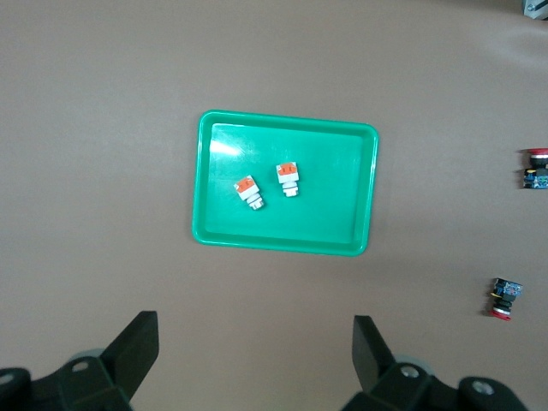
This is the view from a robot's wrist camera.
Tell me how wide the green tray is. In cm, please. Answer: 33.8 centimeters
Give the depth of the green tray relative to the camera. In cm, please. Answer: 66.1 centimeters
